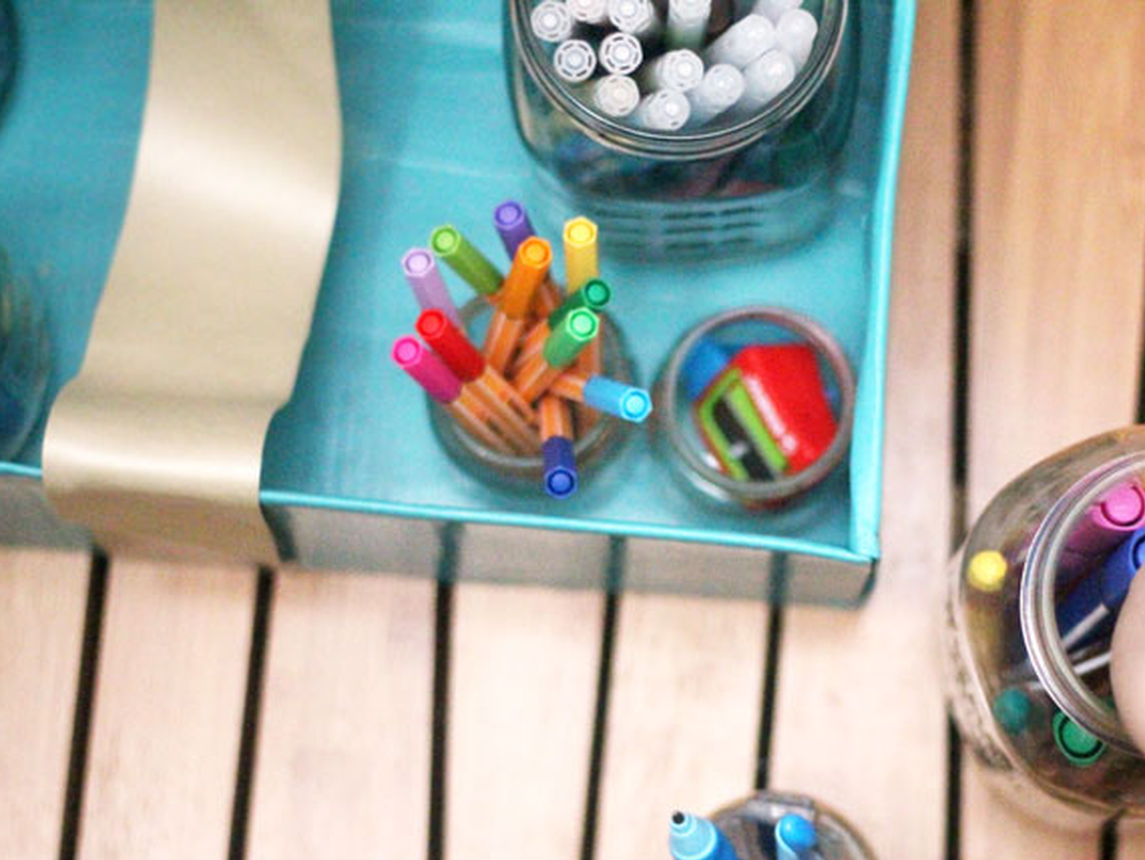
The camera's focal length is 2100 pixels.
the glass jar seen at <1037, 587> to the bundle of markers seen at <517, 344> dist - 195 millimeters
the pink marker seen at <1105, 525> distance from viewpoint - 621 millimeters
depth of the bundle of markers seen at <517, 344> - 696 millimeters
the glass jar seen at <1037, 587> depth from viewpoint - 617 millimeters
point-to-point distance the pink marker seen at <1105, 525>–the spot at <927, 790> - 146 millimeters
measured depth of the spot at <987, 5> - 758 millimeters
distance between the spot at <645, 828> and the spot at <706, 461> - 129 millimeters
